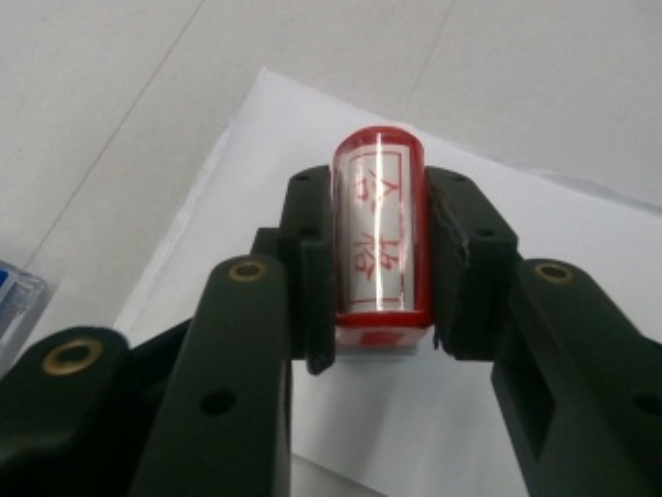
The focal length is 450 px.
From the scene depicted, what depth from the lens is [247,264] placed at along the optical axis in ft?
0.270

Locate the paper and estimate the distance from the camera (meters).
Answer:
(569, 239), 0.142 meters

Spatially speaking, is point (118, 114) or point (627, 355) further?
point (118, 114)

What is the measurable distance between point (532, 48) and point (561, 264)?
12.2 cm

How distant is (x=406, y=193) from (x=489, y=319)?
0.034 m

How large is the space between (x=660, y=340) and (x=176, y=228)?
6.06 inches

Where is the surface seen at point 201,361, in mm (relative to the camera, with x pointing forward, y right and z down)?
(60, -17, 15)

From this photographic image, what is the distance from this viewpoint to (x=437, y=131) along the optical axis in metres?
0.157

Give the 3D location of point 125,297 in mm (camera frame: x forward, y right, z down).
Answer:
(142, -64, 15)

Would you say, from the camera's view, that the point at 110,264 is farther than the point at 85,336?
Yes

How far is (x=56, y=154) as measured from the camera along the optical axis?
0.158 m

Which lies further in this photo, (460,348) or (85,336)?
(460,348)

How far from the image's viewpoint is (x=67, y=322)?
0.139 metres

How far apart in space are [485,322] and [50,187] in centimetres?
14.6

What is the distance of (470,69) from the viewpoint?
16.6 centimetres

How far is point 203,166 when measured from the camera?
0.153 meters

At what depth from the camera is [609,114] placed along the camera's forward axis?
15.8cm

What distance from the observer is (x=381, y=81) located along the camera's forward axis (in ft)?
0.541
